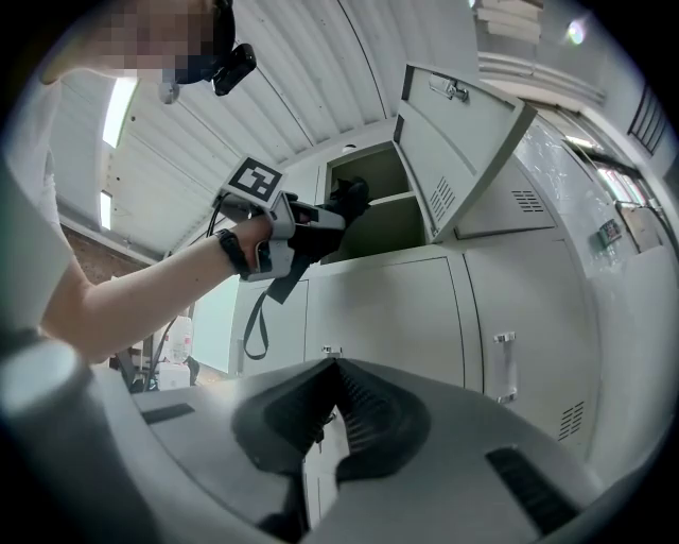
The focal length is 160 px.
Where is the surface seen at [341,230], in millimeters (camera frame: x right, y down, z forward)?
(2, -75, 267)

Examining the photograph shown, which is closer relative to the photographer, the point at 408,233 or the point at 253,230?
the point at 253,230

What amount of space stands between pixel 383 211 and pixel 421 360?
1.309 feet

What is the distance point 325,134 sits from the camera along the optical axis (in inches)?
46.69

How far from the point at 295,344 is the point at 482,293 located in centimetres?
36.5

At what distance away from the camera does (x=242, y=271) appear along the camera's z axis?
18.8 cm

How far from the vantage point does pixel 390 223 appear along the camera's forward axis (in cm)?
49.4

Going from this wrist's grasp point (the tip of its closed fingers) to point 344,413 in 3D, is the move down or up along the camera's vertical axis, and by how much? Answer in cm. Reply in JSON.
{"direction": "down", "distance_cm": 4.7}

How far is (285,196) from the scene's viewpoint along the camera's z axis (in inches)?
7.32

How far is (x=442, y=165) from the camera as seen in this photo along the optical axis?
0.741ft

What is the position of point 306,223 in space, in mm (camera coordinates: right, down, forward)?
(-48, -72, 220)

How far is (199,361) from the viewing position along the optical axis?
162.6 centimetres

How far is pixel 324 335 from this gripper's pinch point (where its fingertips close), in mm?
208

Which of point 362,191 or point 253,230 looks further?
point 362,191

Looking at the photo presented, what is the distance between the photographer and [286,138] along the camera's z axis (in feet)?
3.885

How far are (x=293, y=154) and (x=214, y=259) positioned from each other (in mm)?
1686

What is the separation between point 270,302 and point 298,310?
100 mm

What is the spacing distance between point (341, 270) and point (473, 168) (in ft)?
0.948

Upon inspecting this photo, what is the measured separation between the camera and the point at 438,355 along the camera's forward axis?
0.695 ft

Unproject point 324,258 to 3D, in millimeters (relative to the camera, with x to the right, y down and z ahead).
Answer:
(-37, -37, 377)

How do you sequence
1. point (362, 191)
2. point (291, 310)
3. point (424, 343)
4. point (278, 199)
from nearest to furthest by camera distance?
1. point (278, 199)
2. point (424, 343)
3. point (362, 191)
4. point (291, 310)

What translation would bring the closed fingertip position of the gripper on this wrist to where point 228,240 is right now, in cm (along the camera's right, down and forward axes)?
(-13.2, -9.5, 6.9)

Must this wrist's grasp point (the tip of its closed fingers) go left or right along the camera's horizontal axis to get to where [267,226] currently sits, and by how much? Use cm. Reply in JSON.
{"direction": "left", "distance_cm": 9.0}

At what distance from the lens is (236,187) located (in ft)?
0.494

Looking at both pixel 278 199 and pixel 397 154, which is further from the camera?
pixel 397 154

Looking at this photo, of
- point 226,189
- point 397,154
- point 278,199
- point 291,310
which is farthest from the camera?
point 397,154

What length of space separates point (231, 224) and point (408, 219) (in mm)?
2070
